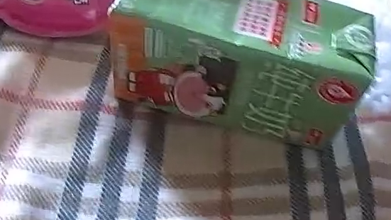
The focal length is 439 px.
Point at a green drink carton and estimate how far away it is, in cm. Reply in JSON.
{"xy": [240, 52], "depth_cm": 13.1}
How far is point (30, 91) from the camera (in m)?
0.153
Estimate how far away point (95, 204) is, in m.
0.136
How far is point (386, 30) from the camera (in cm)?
15.0
